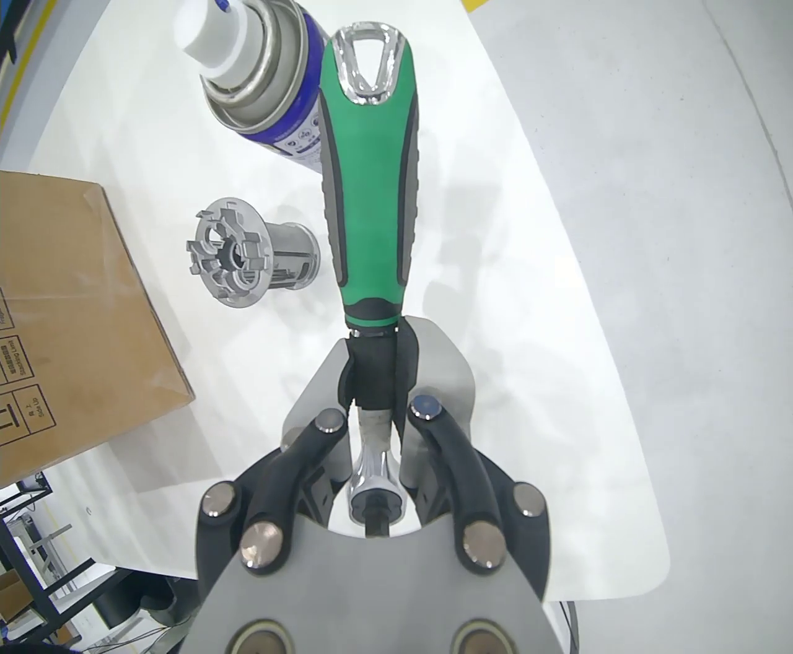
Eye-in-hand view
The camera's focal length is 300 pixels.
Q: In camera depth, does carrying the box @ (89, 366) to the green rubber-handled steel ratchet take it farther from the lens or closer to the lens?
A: closer
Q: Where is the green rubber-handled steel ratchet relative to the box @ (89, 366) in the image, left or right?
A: right
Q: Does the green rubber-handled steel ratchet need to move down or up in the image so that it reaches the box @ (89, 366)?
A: down
